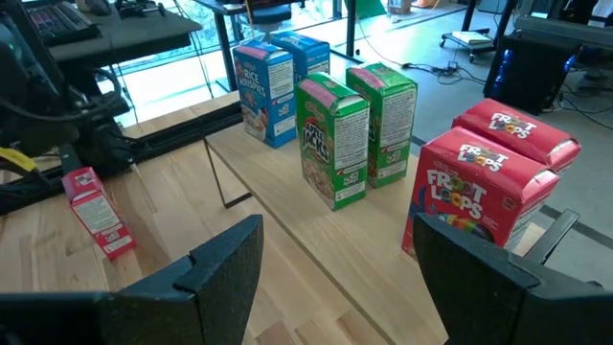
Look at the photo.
Compute the displacement from the fingertips to the blue cereal box near x=262, y=62 in the end-effector frame. I need it in millimeters.
Answer: left by 69 mm / up by 49 mm / forward by 284 mm
how far is the hand from the red box near x=94, y=209 at the finger tips
I need it in millimeters.
Answer: 436 mm
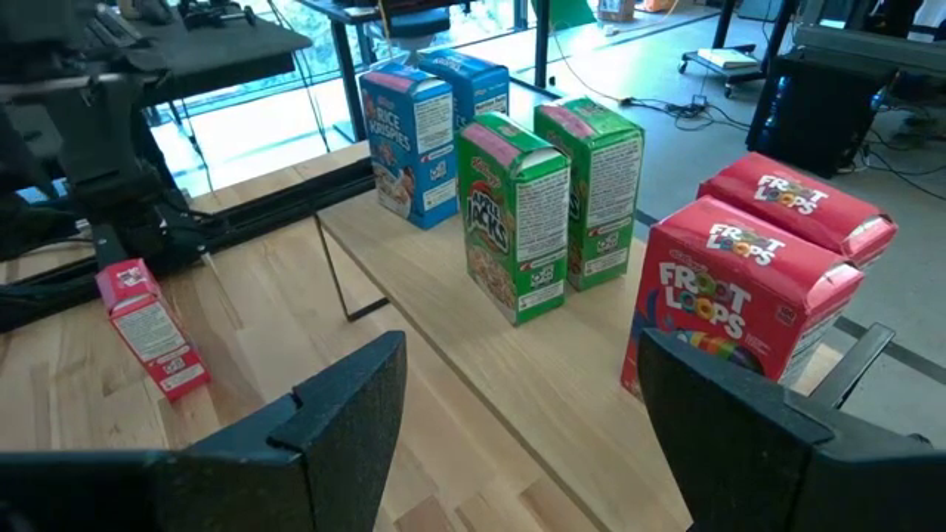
Compute the displacement from the fingertips to the blue cereal box near x=405, y=96 in the end-effector frame. I need it in millimeters.
Answer: left by 69 mm / up by 49 mm / forward by 285 mm
how far is the hand from the red box near x=145, y=324 at the finger tips
I need it in millimeters.
Answer: 437 mm
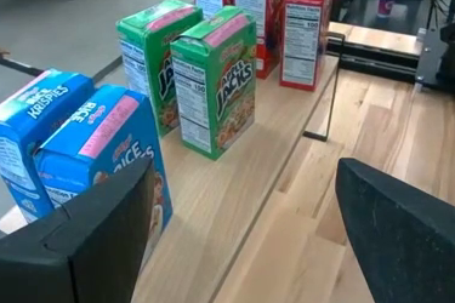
Compute the displacement from the fingertips to the green cardboard cereal box near x=148, y=30 in the end-effector frame. I need it in millimeters.
Answer: left by 68 mm / up by 3 mm / forward by 246 mm
how far is the hand from the blue cereal box near x=106, y=136 at the finger tips
I need it in millimeters.
Answer: 141 mm
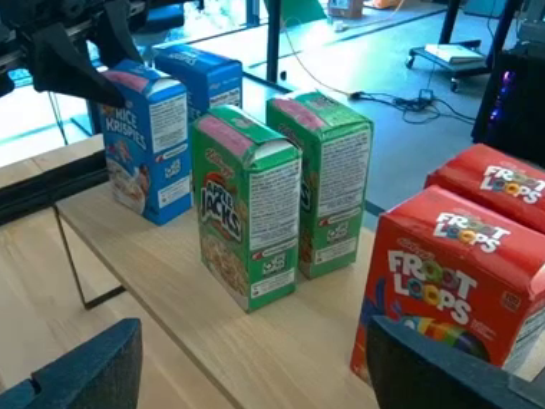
Compute the displacement from the fingertips to the blue cereal box near x=144, y=127 in the end-effector frame. I need it in millimeters.
Answer: left by 68 mm / up by 23 mm / forward by 284 mm
